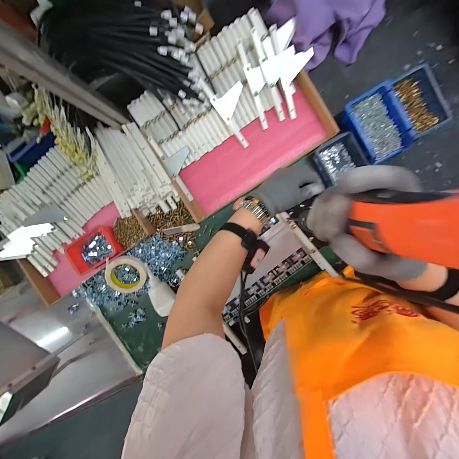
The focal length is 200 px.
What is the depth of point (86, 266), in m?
0.578
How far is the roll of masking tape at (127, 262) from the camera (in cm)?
58.7
